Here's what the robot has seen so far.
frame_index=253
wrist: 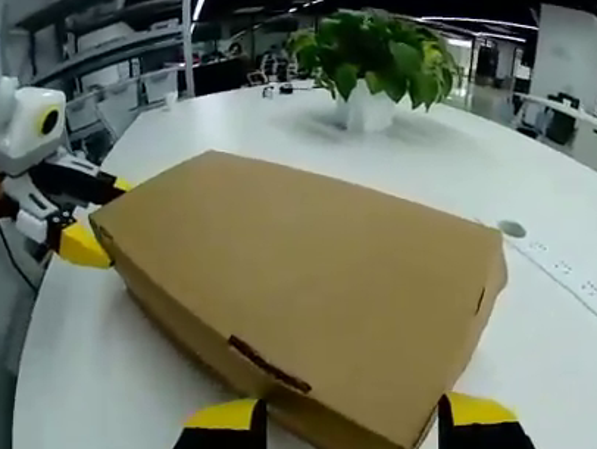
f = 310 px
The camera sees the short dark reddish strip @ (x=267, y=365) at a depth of 4.1 inches.
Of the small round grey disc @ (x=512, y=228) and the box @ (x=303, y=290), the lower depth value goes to the box.
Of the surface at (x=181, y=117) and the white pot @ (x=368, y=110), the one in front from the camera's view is the white pot @ (x=368, y=110).
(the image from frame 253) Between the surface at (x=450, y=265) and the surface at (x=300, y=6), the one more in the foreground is the surface at (x=450, y=265).
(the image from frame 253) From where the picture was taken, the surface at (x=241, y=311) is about 5.0 inches away.
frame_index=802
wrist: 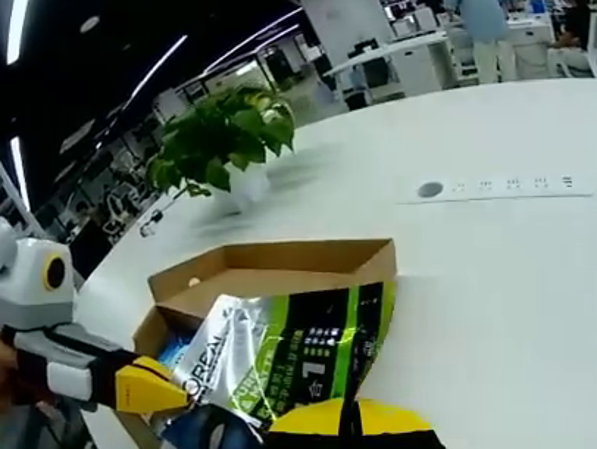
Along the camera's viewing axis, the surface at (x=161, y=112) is 229.5 inches out.
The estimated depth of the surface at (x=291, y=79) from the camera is 224.8 inches.
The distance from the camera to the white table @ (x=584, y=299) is 7.3 inches.
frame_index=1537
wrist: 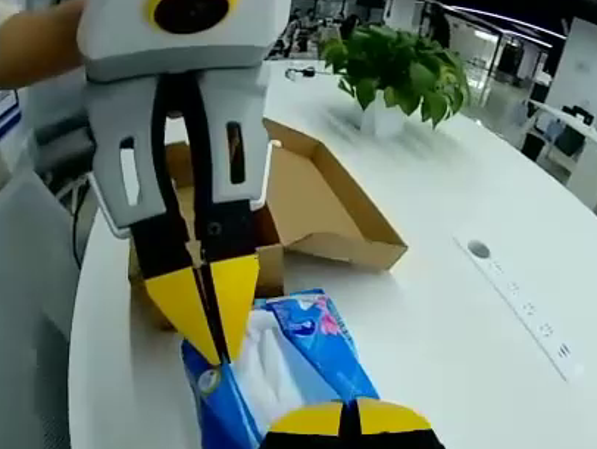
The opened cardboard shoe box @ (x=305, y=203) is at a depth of 15.8 inches.
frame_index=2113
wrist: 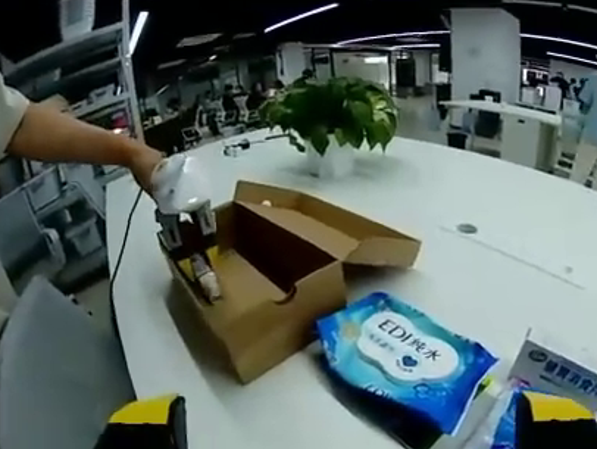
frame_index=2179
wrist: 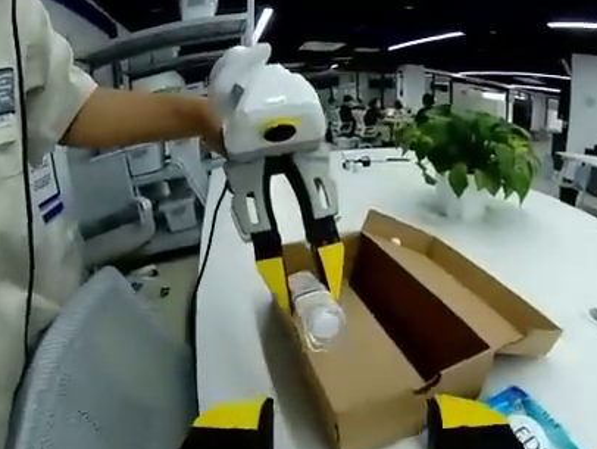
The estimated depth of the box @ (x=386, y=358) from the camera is 13.1 inches.
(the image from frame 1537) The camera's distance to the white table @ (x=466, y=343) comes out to 11.8 inches.
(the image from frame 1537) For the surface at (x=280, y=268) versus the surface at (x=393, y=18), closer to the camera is the surface at (x=280, y=268).
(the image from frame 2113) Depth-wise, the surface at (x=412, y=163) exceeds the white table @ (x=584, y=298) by 24.4 inches.
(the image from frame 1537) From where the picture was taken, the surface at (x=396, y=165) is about 24.8 inches away.
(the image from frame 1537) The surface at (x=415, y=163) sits 25.5 inches from the camera.
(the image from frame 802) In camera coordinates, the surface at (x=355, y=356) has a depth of 4.9 inches.
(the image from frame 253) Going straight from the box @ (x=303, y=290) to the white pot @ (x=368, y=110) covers 23.9 inches.
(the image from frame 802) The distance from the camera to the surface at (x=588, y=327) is 6.5 inches.
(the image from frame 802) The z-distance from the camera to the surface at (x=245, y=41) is 215.8 inches.
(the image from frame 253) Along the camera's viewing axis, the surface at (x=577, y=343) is 6.8 inches out.
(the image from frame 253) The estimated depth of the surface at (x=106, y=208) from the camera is 9.5 inches.
